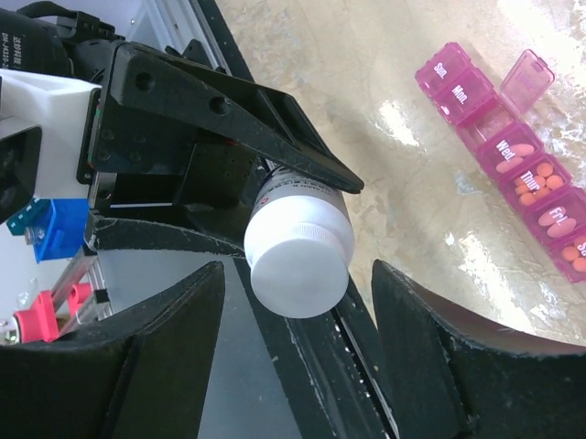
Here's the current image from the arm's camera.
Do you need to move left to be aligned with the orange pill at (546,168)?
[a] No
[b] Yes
a
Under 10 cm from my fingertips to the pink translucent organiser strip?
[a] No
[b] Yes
a
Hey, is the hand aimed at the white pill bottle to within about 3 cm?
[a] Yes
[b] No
a
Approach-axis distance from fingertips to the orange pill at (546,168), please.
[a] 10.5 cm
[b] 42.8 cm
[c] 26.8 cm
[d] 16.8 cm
a
